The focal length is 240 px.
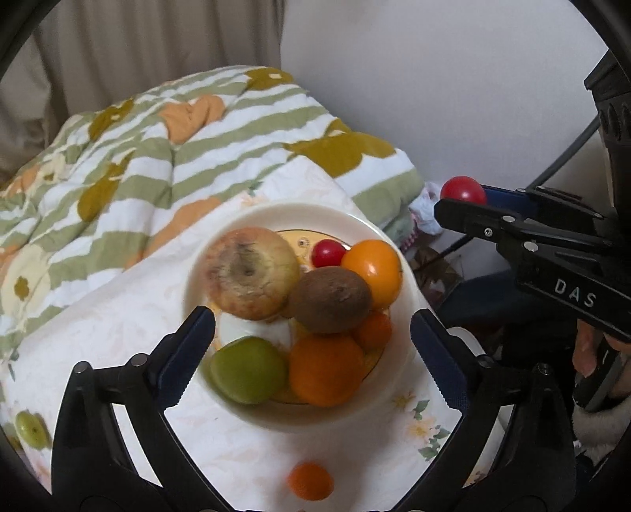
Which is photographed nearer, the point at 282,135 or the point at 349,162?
the point at 349,162

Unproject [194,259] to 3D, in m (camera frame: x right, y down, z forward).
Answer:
(-0.100, 0.015, 0.185)

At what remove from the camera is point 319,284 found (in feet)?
0.455

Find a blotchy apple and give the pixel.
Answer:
(252,274)

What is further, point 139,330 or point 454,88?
point 454,88

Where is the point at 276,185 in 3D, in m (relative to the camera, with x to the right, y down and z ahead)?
(-0.043, -0.065, 0.275)

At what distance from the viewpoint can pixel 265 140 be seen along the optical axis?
577 mm

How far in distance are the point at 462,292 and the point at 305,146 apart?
51.0 centimetres

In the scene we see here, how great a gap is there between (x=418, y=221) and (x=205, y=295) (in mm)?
629

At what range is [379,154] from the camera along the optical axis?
45.1 cm

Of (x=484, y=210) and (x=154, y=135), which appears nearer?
(x=484, y=210)

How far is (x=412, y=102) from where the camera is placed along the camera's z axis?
1.908 ft

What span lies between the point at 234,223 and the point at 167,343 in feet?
0.487

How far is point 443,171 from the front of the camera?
0.620 m

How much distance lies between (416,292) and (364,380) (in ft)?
0.286

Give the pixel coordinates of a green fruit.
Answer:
(30,429)

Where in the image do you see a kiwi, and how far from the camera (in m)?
(335, 299), 0.134 m

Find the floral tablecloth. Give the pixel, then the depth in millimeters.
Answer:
(118, 335), 168 millimeters

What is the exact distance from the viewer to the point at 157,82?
79.9cm

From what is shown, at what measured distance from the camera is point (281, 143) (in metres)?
0.554

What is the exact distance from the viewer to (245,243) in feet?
0.525

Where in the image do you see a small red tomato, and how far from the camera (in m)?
(327, 252), 0.207 m

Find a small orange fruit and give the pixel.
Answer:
[310, 481]
